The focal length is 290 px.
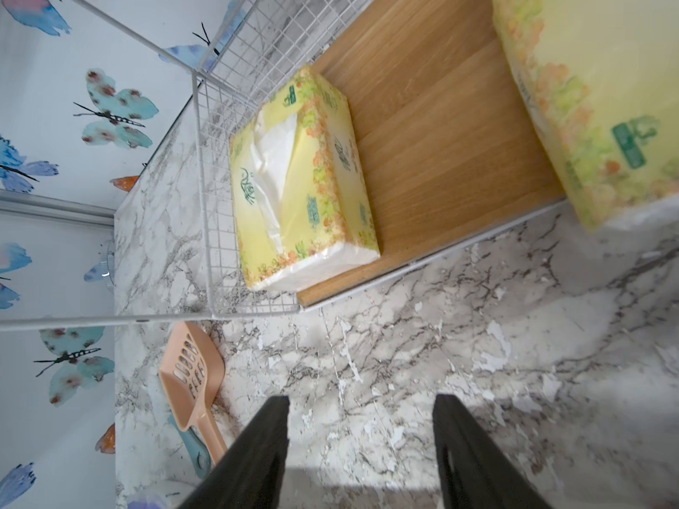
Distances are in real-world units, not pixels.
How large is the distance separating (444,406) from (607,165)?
0.305 feet

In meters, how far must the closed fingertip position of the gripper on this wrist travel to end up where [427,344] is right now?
0.10

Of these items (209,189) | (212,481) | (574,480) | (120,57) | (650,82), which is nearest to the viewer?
(212,481)

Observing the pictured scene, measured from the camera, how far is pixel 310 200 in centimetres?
17.2

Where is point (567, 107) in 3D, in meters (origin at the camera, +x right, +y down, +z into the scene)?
(0.082, -0.049, 0.098)

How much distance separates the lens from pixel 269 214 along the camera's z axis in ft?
0.62

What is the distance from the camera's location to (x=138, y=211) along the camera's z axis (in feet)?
1.76

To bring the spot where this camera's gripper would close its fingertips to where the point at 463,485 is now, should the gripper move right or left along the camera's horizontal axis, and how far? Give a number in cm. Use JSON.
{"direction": "right", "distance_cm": 2.6}

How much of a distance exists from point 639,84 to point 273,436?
150 mm

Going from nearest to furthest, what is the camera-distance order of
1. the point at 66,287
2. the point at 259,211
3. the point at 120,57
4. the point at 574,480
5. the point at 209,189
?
1. the point at 574,480
2. the point at 259,211
3. the point at 209,189
4. the point at 120,57
5. the point at 66,287

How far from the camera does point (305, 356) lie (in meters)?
0.25

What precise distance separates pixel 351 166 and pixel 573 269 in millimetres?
137

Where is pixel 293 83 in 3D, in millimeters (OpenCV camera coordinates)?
(-30, -107, 192)

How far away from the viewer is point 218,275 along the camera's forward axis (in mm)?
345

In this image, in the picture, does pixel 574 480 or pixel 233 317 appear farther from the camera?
pixel 233 317

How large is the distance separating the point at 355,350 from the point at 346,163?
0.13m

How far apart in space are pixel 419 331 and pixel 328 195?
0.328ft

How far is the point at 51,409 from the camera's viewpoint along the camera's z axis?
1.683 ft

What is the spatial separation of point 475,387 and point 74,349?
2.326 ft

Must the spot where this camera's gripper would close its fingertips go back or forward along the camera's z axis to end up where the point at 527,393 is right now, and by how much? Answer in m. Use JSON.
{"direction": "forward", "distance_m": 0.050}

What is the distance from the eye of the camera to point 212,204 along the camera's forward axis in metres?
0.37

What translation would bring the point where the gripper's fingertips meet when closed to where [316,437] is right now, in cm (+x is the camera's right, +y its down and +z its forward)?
(-2.3, 8.6, 13.5)

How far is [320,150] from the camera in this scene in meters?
0.17

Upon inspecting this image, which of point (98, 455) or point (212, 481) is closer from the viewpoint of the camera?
point (212, 481)

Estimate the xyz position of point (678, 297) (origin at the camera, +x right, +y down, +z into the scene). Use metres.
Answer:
(0.145, 0.017, 0.114)

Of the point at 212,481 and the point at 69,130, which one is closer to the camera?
the point at 212,481

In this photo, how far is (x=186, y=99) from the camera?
479mm
